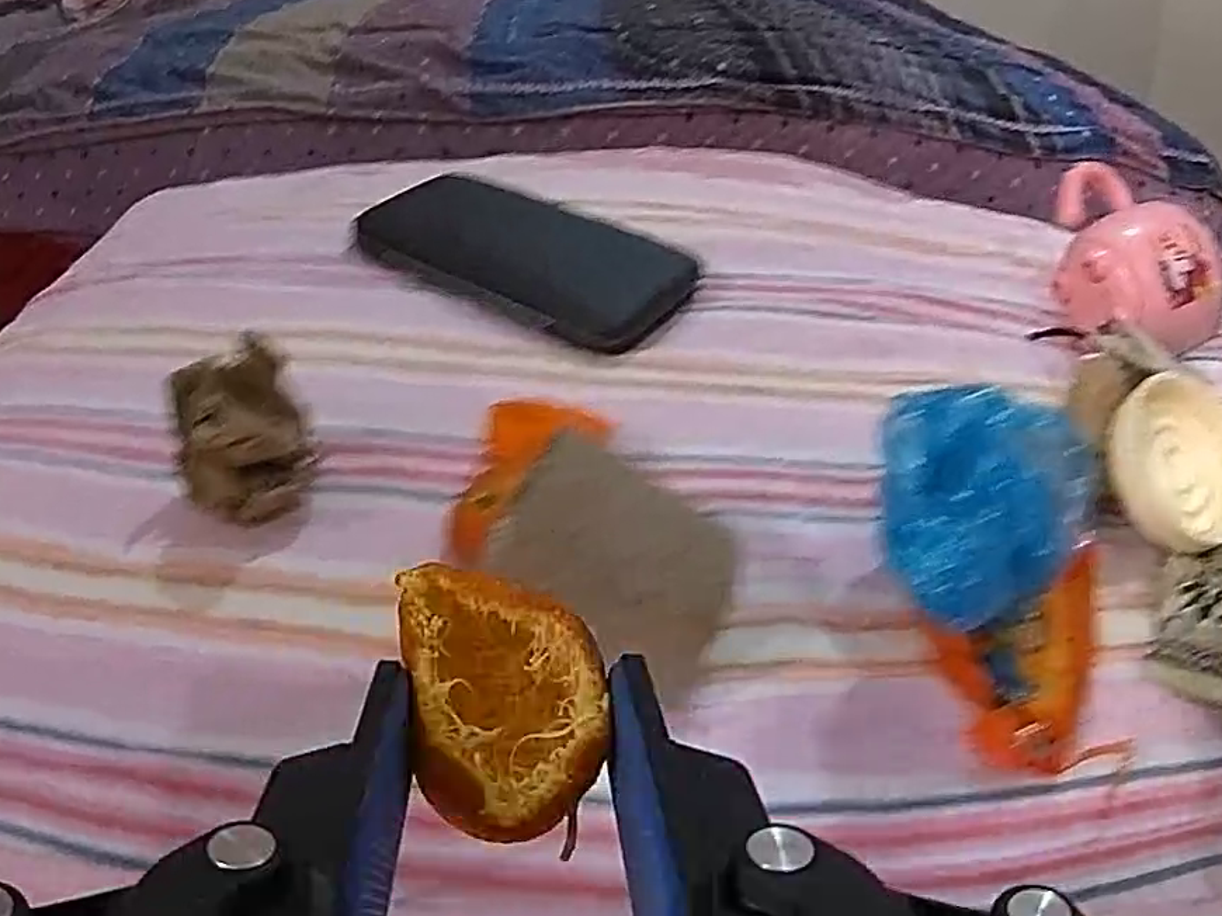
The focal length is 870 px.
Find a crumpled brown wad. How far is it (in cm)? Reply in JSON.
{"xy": [242, 446], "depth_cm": 23.0}
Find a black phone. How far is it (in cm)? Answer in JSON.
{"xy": [530, 259], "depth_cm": 36.9}
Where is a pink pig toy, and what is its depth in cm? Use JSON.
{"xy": [1141, 277], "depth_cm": 30.8}
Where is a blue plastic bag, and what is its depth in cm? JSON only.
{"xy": [979, 502], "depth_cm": 18.6}
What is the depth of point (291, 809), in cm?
8.3
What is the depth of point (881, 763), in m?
0.184
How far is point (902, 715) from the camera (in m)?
0.195
